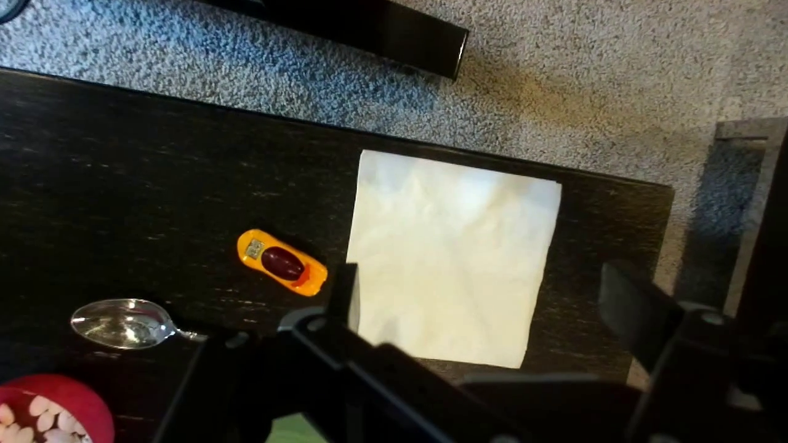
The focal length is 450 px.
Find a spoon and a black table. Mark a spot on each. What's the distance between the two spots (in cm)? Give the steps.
Spoon: at (126, 323), depth ≈ 35.5 cm
Black table: at (153, 184), depth ≈ 35.1 cm
Offset in the image plane ≈ 11.1 cm
Depth offset = 35.5 - 35.1 = 0.4 cm
Total distance = √(offset in the image plane² + depth offset²) = √(11.1² + 0.4²) = 11.1 cm
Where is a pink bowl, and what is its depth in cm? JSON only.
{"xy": [68, 412], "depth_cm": 37.2}
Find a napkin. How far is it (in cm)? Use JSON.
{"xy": [452, 259], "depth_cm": 37.3}
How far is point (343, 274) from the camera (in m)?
0.145
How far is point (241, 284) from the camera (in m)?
0.367
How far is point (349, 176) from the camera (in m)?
0.359
